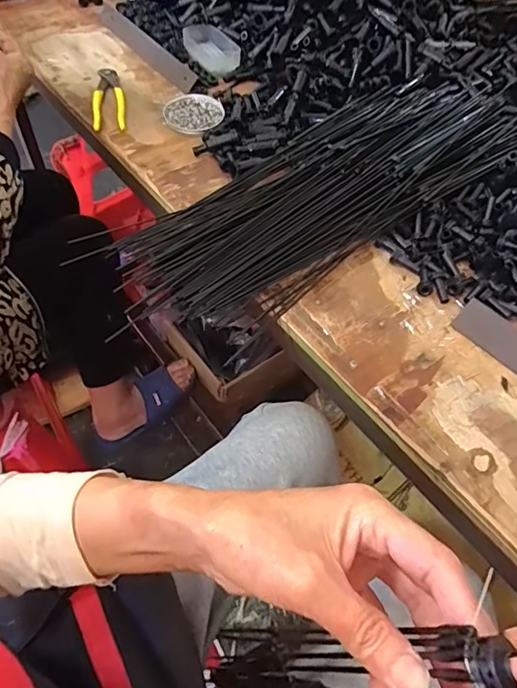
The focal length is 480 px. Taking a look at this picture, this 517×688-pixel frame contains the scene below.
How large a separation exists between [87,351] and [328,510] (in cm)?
120.1

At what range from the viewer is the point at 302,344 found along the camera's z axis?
0.52 m

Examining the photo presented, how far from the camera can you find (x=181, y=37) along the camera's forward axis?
32.78 inches

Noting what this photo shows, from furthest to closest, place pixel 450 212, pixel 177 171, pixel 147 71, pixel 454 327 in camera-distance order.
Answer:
pixel 147 71 → pixel 177 171 → pixel 450 212 → pixel 454 327

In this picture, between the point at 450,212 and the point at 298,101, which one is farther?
the point at 298,101

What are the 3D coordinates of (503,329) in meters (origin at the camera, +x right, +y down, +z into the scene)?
(0.257, -0.017, 0.504)

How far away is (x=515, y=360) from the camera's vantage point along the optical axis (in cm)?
50.4

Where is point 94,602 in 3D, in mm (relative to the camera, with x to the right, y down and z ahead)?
(-145, 227, 447)

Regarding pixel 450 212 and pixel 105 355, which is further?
pixel 105 355

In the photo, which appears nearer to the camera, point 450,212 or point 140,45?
point 450,212

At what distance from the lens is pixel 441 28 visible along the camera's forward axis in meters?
0.79

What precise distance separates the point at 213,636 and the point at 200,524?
31.7 cm

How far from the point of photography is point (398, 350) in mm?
514

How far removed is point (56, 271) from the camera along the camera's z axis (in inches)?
35.05

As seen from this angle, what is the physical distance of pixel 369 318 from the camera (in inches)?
21.07

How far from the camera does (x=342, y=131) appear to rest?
677 millimetres

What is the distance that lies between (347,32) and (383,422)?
66.6cm

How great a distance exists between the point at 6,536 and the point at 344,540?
0.23 m

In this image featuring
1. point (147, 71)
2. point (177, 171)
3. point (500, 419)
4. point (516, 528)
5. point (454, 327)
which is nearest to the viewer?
point (516, 528)

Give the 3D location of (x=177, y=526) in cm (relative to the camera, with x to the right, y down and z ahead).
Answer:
(-4.1, 9.3, 25.8)

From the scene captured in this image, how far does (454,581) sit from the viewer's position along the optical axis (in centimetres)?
21.0

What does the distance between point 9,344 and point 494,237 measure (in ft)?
2.22

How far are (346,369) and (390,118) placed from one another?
0.41 m
